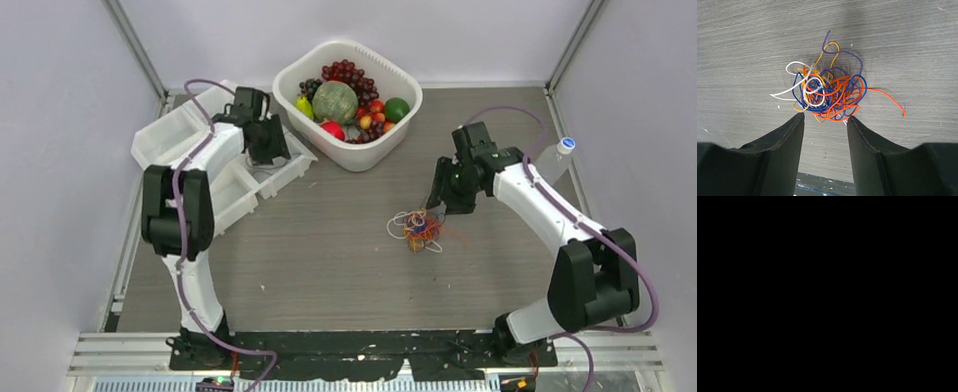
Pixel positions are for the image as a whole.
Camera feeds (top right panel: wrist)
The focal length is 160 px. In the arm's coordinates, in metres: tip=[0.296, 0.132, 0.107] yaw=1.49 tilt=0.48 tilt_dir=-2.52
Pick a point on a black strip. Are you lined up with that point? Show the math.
Black strip: pixel (819, 188)
Going straight down, the gripper lands at: (839, 93)
Offset right in the picture ≈ -0.052 m
Offset up in the picture ≈ -0.301 m
Picture right, in the arm's axes = (cos(yaw), sin(yaw)) = (cos(1.49), sin(1.49)) = (0.081, 0.997)
Picture up, in the arm's axes = (-sin(yaw), cos(yaw)) = (-0.997, 0.081)
Move = offset right × picture right + offset up × picture up = -0.052 × (0.081, 0.997) + (-0.301) × (-0.997, 0.081) = (0.296, -0.076) m
New position = tip + move = (0.296, 0.132) + (0.296, -0.076) = (0.592, 0.056) m
Distance to move = √(0.296² + (-0.076)²) = 0.306 m
Lined up (within 0.02 m)? 0.306 ≥ 0.02, so no
